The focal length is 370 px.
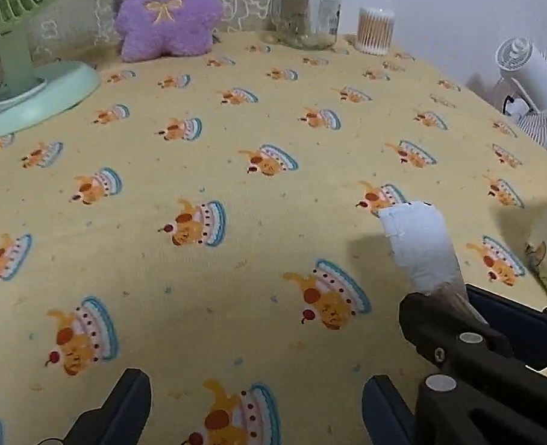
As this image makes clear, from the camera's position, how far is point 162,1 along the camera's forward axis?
1.279 ft

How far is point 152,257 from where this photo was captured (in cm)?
18.3

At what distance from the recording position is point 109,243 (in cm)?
18.9

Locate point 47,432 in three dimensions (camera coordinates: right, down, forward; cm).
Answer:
(-9.0, 8.0, 11.0)

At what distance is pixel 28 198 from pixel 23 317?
0.10 metres

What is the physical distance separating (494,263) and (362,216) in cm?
8.9

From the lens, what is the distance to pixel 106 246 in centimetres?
18.7

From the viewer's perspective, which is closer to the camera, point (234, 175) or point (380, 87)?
point (234, 175)

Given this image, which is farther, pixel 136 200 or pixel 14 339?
pixel 136 200

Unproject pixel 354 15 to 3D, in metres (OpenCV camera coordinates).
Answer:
(0.147, -0.377, 0.587)

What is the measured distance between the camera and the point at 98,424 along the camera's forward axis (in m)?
0.07

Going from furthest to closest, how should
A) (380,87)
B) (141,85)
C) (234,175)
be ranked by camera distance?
1. (380,87)
2. (141,85)
3. (234,175)

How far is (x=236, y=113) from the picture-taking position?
1.024 ft

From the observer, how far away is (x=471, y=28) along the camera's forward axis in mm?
655

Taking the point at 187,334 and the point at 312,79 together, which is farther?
the point at 312,79

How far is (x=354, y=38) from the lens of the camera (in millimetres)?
584

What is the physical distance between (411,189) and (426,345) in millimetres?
158

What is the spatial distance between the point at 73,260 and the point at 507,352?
0.20 metres

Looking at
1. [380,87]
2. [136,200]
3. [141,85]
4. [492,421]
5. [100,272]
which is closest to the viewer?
[492,421]

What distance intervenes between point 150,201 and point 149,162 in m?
0.04

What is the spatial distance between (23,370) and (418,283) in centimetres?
17.4

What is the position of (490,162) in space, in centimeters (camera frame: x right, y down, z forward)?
(19.6, -6.1, 29.4)

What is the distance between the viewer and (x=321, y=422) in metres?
0.13
